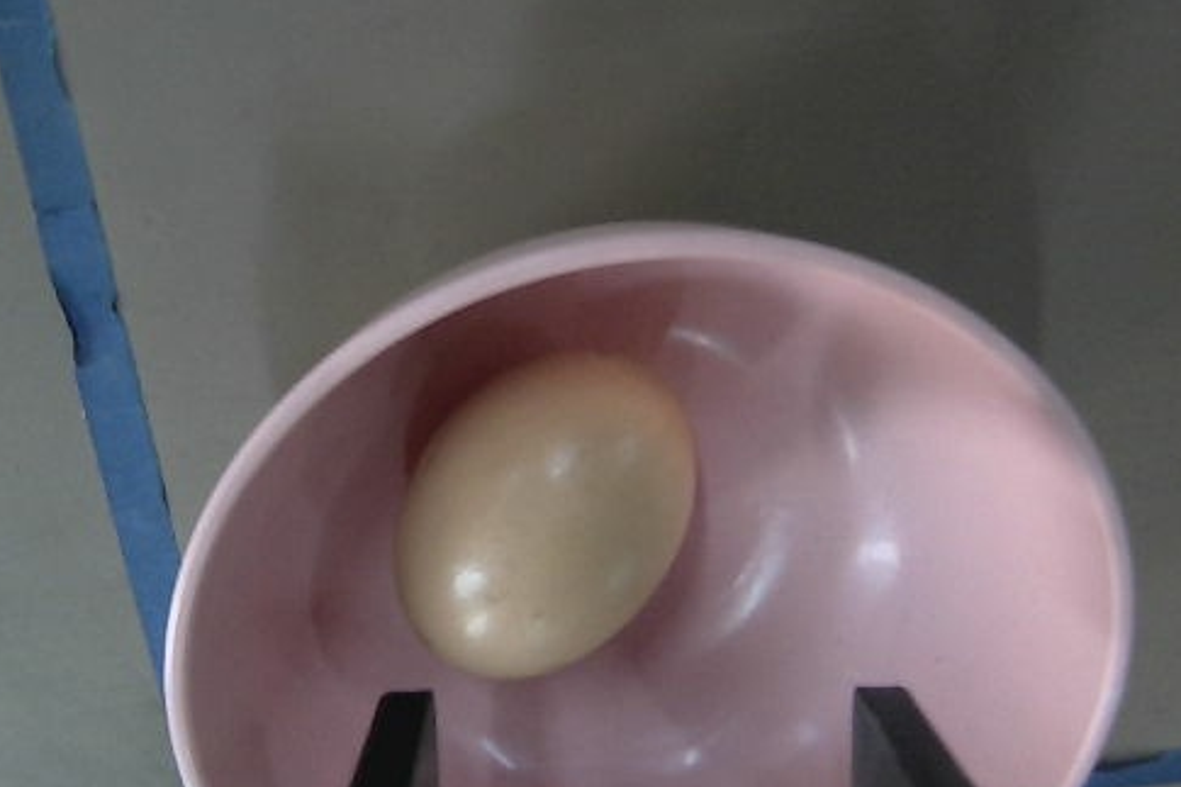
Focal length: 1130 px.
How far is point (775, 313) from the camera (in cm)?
17.7
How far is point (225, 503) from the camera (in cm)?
14.0
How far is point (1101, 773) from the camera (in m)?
0.242
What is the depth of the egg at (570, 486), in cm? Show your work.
Physical span ≈ 5.6 cm
Opposite edges: (422, 636), (668, 389)
Span in pixels = √((668 - 422)² + (636 - 389)²) = 349 px
Distance from the camera = focal length × physical span / span in pixels = 1130 × 5.6 / 349 = 18.1 cm
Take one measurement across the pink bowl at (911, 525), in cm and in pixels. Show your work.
Physical span ≈ 12.7 cm
Opposite edges: (181, 576), (1128, 576)
Span in pixels = 1128 - 181 = 947 px
